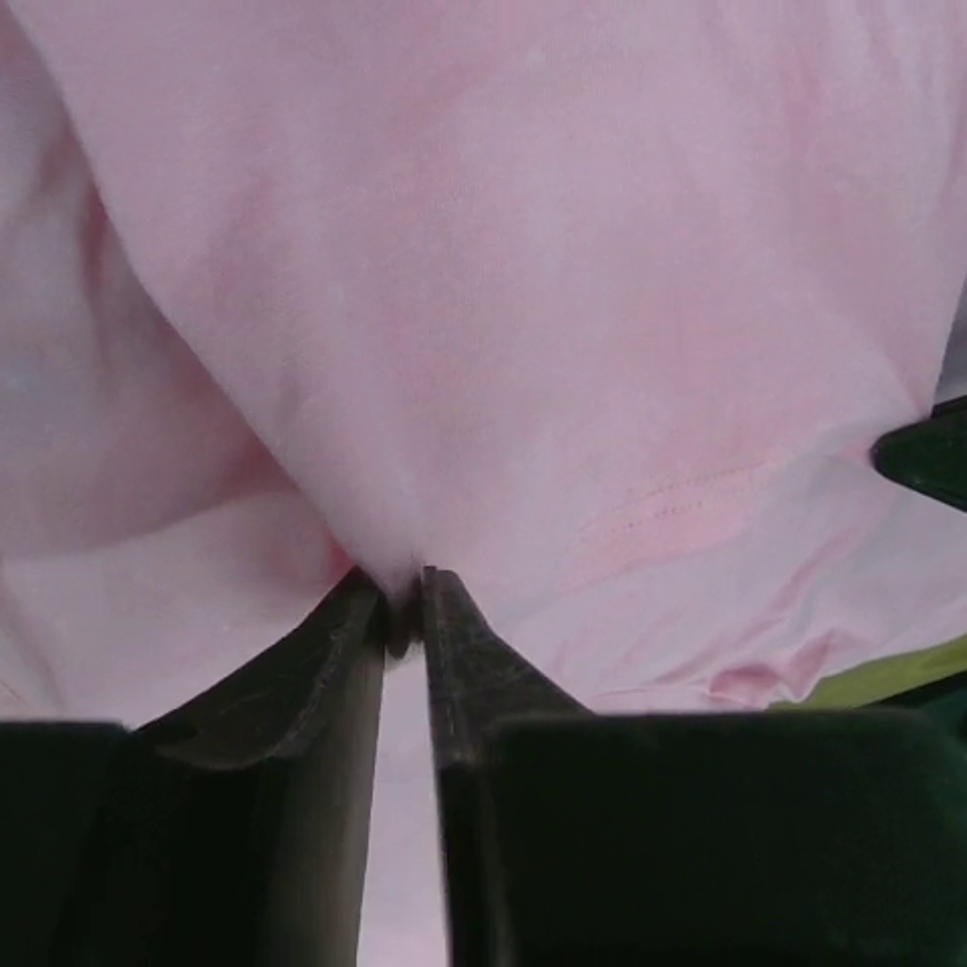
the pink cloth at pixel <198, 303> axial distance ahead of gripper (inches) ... 1.2
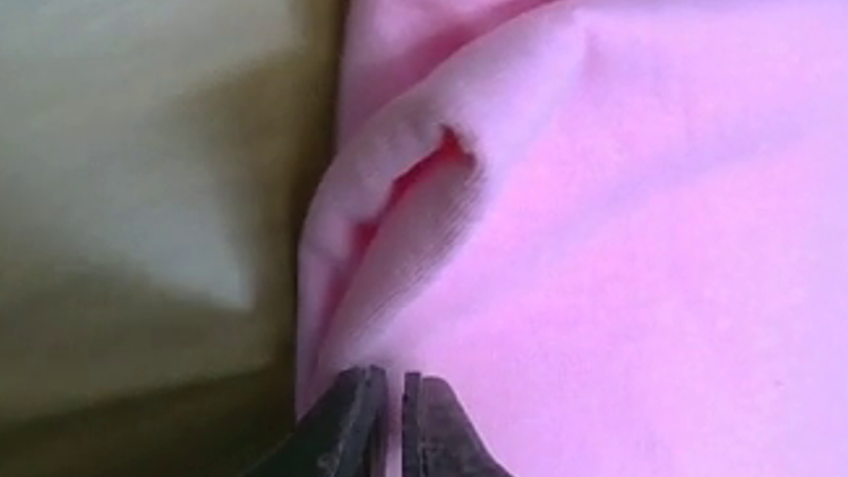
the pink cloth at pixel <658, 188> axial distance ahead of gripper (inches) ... 1.7
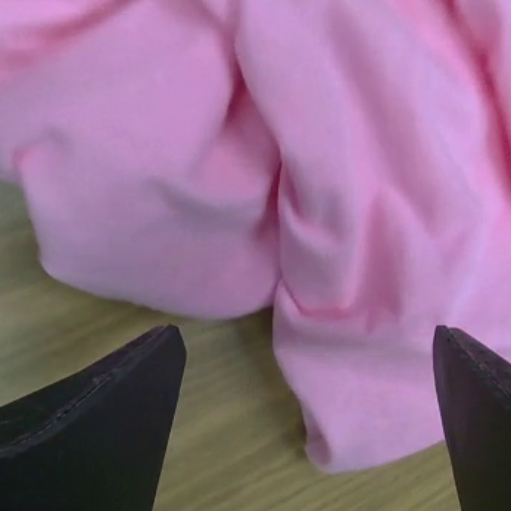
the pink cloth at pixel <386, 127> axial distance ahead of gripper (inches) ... 2.7
